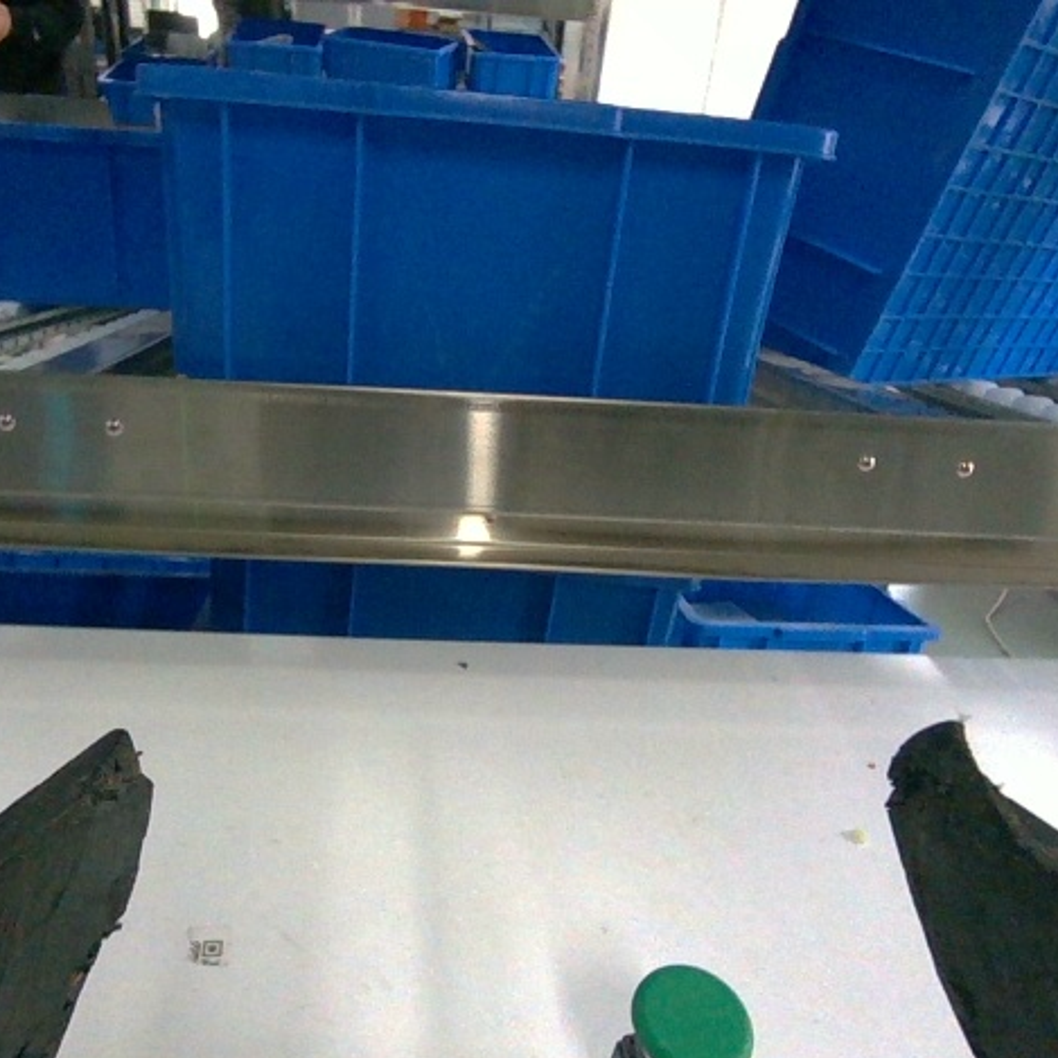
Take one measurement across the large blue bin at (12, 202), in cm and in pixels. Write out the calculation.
Real span ~ 16.6 cm
Edges: (6, 299), (17, 126)
Apparent span = sqrt((17 - 6)**2 + (299 - 126)**2) = 173 px
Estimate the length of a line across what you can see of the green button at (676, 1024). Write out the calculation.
Real span ~ 3.6 cm
Edges: (635, 1024), (750, 1024)
Apparent span = 750 - 635 = 115 px
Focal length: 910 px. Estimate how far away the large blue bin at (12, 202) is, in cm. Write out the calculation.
Depth = focal length * real span / apparent span = 910 * 16.6 / 173 = 87.3 cm
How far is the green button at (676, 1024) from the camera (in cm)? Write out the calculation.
Depth = focal length * real span / apparent span = 910 * 3.6 / 115 = 28.5 cm
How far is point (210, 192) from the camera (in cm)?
45.0
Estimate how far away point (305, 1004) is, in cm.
36.2
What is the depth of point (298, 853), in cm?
42.8
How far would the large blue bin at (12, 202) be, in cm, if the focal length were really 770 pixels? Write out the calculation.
Depth = focal length * real span / apparent span = 770 * 16.6 / 173 = 73.9 cm
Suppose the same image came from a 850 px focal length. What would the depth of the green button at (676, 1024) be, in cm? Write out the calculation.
Depth = focal length * real span / apparent span = 850 * 3.6 / 115 = 26.6 cm
